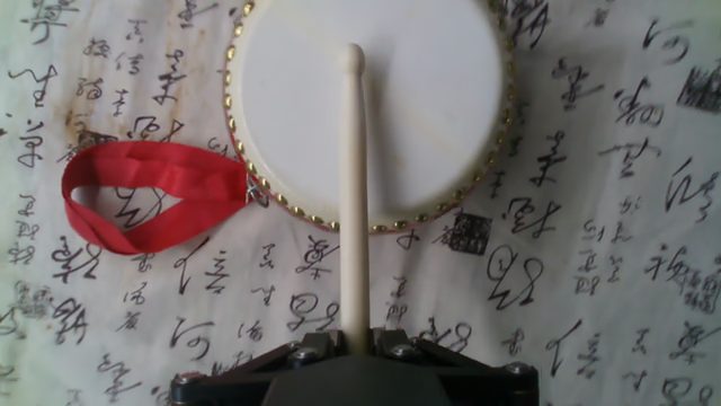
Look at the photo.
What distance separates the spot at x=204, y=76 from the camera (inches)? Estimated at 15.5 in.
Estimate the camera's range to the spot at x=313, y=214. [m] Depth: 0.290 m.
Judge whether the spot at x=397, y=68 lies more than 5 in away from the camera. Yes
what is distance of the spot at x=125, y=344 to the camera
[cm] It's about 41.4 cm away.
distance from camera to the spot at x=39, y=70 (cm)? Looks like 39.5 cm.
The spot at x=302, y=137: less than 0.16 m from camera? No
